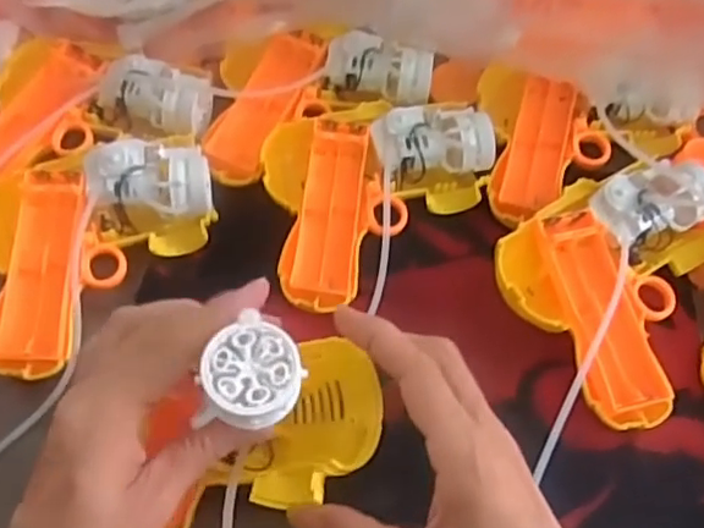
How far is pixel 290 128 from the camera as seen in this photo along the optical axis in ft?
1.430

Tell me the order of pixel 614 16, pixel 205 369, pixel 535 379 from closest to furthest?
1. pixel 205 369
2. pixel 535 379
3. pixel 614 16

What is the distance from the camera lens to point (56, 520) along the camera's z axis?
0.255 metres

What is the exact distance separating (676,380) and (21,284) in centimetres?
35.6

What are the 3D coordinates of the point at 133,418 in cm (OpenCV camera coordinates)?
(-7.9, 5.6, 26.4)

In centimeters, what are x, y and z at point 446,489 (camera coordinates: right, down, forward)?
(3.4, 8.1, 26.0)

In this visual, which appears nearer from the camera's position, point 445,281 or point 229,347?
point 229,347

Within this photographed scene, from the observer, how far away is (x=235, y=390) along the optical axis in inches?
9.99

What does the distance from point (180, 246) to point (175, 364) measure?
0.492 feet

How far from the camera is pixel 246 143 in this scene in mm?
446

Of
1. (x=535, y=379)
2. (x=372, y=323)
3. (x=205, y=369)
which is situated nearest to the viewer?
(x=205, y=369)

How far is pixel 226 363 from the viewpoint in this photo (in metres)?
0.257

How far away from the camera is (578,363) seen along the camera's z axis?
37.1cm

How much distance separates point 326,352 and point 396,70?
0.219m

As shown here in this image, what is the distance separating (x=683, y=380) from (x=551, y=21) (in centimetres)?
22.9

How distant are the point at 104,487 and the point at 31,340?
143 millimetres

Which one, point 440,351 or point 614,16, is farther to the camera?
point 614,16

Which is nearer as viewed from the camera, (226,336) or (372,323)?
(226,336)

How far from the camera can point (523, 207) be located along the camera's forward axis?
42.6cm

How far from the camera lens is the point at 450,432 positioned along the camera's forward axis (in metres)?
0.265

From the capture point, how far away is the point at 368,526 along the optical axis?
0.873 ft

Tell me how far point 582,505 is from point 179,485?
0.195 metres

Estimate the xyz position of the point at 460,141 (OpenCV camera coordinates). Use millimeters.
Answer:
(62, -71, 418)
